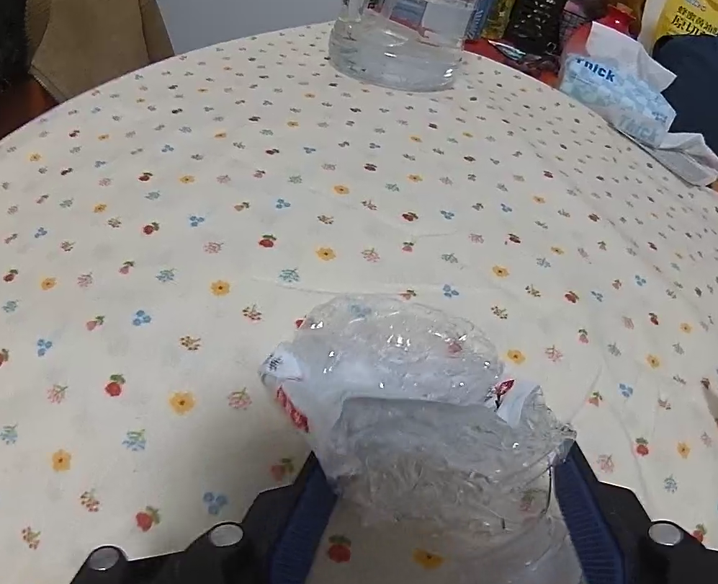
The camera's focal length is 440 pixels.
the spot at pixel (446, 81) depth	36cm.
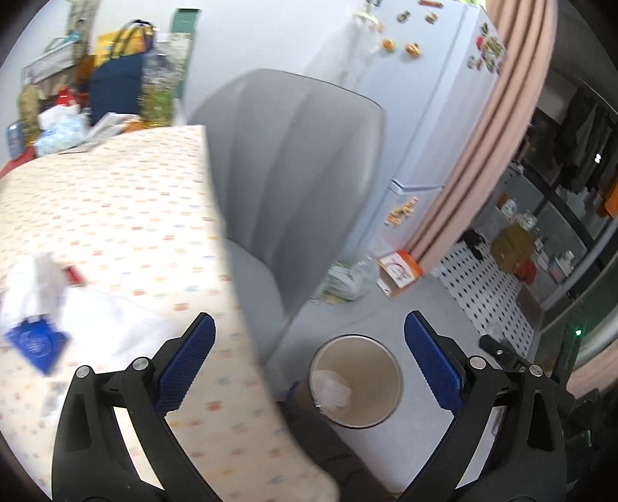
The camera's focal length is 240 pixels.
the spot at pixel (485, 276) depth	170cm.
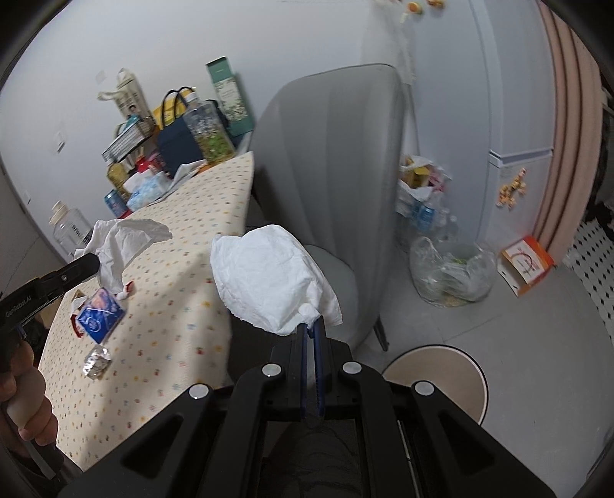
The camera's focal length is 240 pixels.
the spot at pixel (280, 387) depth	7cm.
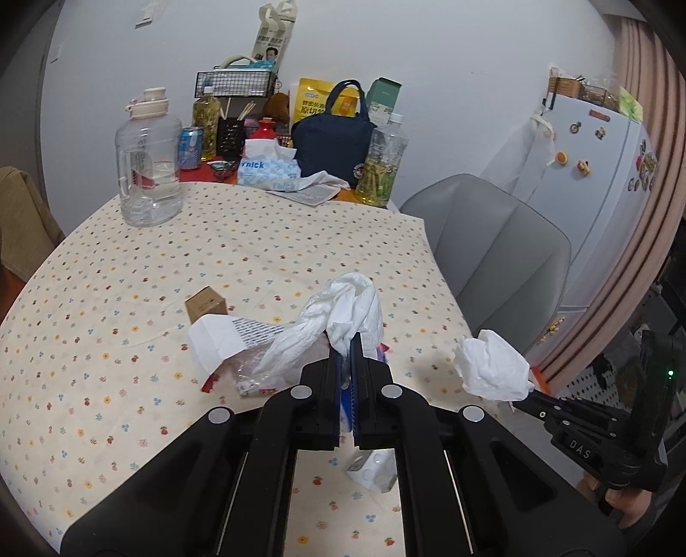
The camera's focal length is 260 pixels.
the spot at pixel (521, 367) depth	18cm.
